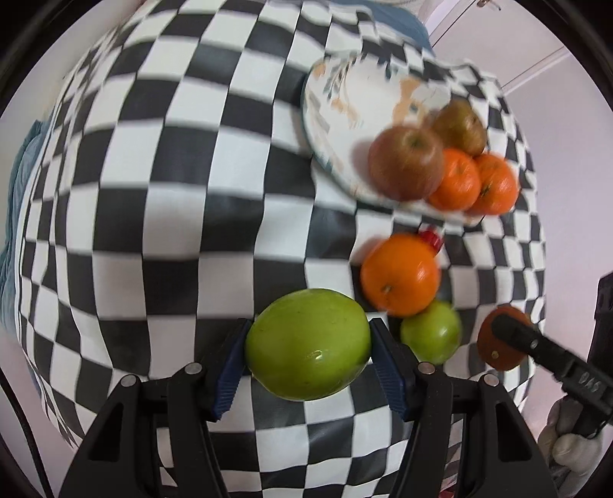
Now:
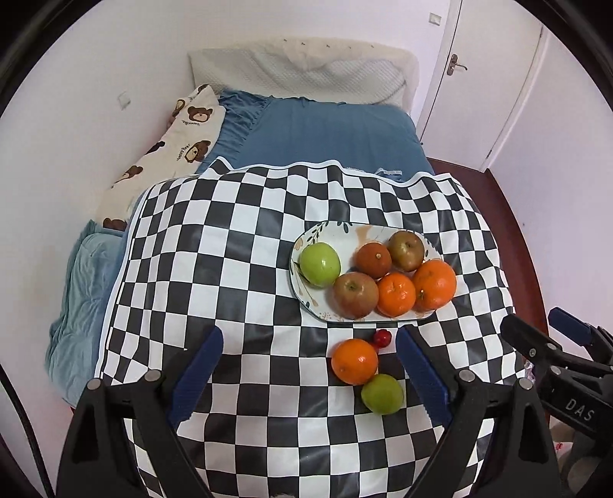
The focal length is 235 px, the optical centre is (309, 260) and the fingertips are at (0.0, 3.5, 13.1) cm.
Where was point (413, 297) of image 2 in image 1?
[477, 190]
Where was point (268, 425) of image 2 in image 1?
[254, 395]
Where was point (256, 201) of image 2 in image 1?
[252, 13]
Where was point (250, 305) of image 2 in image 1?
[221, 158]
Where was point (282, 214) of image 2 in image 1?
[293, 35]
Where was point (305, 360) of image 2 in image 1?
[316, 268]
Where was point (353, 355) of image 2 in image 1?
[411, 263]
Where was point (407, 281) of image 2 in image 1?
[471, 166]
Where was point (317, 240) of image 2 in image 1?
[345, 77]
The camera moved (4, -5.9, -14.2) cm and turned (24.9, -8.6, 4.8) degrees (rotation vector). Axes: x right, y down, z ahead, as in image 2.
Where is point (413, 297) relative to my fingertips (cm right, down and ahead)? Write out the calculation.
Same point in image 1: (477, 190)
Lens distortion: too large to triangulate
Depth by eye ≈ 31.4 cm
Right of the camera ≈ 15.0 cm
Down from the camera ≈ 5.4 cm
From the fingertips = (right, down, depth) - fingertips = (15.0, 5.4, 31.4) - (0.0, 3.5, 13.1) = (15.0, 1.9, 18.3) cm
Would closing now pinch that exact spot? no
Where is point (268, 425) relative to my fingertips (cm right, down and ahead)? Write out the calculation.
Same point in image 1: (254, 395)
Lens distortion: too large to triangulate
Depth by eye ≈ 22.6 cm
Right of the camera ≈ -4.9 cm
Down from the camera ≈ 19.7 cm
From the fingertips = (right, down, depth) - fingertips = (-4.9, 19.7, 22.6) - (0.0, 3.5, 13.1) = (-4.9, 16.2, 9.5) cm
Would closing now pinch that exact spot? no
